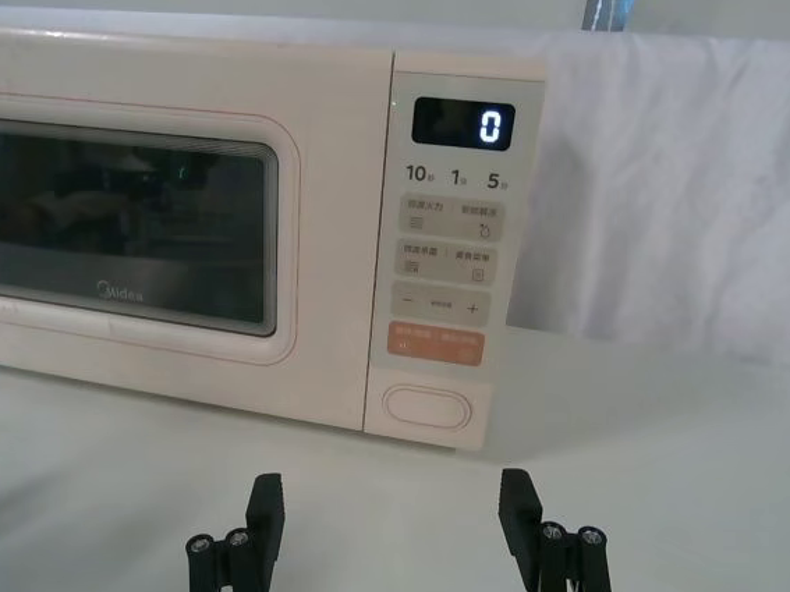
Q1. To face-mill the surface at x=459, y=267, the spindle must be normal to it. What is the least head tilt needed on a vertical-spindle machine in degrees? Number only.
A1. 89

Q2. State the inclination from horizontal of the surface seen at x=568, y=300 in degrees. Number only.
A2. 88

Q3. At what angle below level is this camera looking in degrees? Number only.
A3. 22

